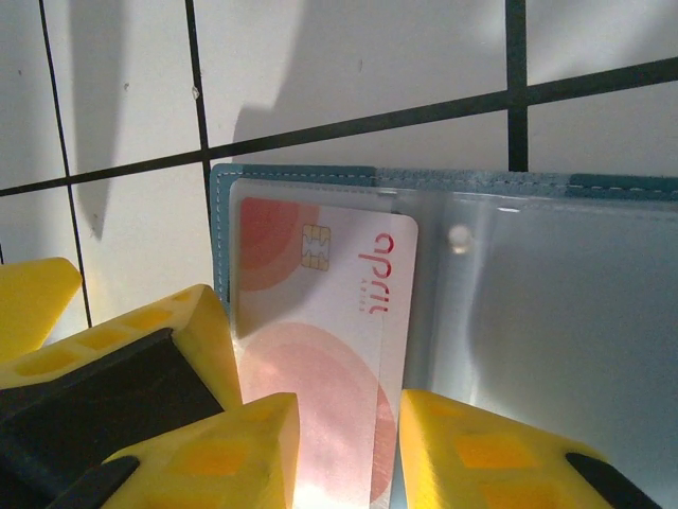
Prompt: Checking: how far is the point at <304, 332> from my camera right now? (Unit: metres) Just the number.
Response: 0.116

Prompt: distance the point at <654, 125> and the point at <499, 399>
(Unit: metres) Just the number.
Response: 0.065

Prompt: Measure the point at <90, 414> to the point at <293, 107>, straight line. (Unit: metres) Just the number.
Response: 0.090

Prompt: Calculate the distance from the point at <556, 230> to the point at <66, 466>. (Unit: metres) Just the number.
Response: 0.105

Prompt: Along the viewing direction, how far away is the point at <499, 399>? (Unit: metres) Just the number.
Response: 0.098

Prompt: 0.07 m — is the point at <293, 107> closer than that to the camera?
Response: Nope

Prompt: How far into the scene is the point at <90, 414>, counting from the camera? (Unit: metres) Just the number.
Response: 0.078

Prompt: Tell me the distance from the viewpoint to the point at <654, 125>. (Unit: metres) Just the number.
Response: 0.076

